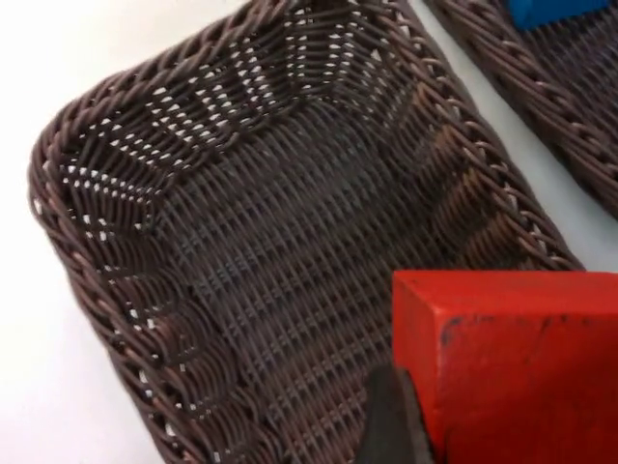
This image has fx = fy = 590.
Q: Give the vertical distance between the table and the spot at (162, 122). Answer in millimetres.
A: 40
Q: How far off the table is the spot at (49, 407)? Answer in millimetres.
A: 0
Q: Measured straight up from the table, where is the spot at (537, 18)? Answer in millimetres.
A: 25
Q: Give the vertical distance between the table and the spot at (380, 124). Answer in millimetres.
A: 16
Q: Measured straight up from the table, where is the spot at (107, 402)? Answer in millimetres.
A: 0
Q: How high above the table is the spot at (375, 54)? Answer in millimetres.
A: 39
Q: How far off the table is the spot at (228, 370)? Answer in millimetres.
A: 16
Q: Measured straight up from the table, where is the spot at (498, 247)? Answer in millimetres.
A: 42
